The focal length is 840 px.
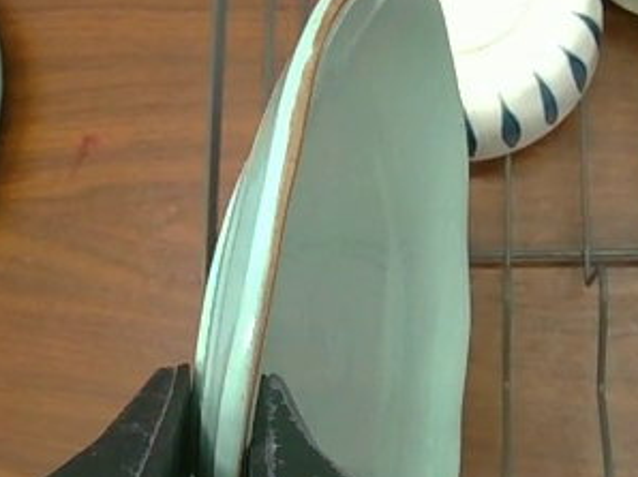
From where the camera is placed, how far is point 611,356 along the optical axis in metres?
0.35

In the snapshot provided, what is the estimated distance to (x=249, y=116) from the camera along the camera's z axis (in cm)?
41.0

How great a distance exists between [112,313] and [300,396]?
0.24m

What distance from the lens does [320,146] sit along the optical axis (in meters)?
0.18

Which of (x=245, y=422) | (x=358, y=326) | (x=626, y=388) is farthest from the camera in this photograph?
(x=626, y=388)

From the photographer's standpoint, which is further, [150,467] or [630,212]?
[630,212]

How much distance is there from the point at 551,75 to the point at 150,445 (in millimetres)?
256

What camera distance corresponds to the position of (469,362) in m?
0.36

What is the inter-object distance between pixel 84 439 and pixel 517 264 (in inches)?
8.75

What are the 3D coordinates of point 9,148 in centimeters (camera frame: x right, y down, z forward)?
(-16.7, -4.8, 44.0)

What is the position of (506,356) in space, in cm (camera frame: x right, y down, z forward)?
(8.0, 5.1, 36.2)

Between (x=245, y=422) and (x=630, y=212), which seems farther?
(x=630, y=212)

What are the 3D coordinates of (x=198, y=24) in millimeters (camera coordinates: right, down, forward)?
(-62, -109, 426)

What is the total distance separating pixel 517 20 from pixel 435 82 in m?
0.11

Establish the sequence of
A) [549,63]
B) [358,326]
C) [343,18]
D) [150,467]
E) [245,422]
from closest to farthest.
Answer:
1. [150,467]
2. [245,422]
3. [343,18]
4. [358,326]
5. [549,63]

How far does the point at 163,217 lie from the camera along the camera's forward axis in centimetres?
41.2

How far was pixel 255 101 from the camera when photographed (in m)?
0.41

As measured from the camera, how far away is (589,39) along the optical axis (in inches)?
12.81

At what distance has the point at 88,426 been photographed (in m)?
0.40

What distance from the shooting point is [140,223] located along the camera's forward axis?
0.41m

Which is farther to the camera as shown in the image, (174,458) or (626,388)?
(626,388)

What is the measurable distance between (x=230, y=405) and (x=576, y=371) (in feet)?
0.87

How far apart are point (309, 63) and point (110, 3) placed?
330mm
